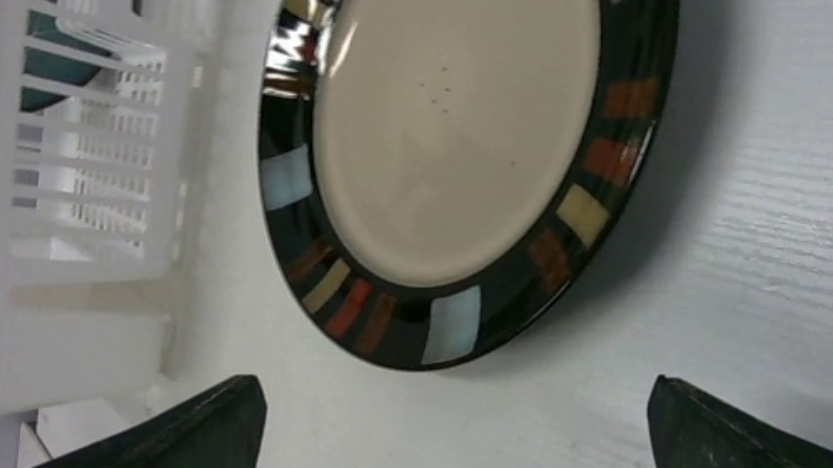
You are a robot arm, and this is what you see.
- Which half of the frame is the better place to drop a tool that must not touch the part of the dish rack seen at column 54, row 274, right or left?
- right
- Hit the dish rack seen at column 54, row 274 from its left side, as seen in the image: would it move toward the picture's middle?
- yes
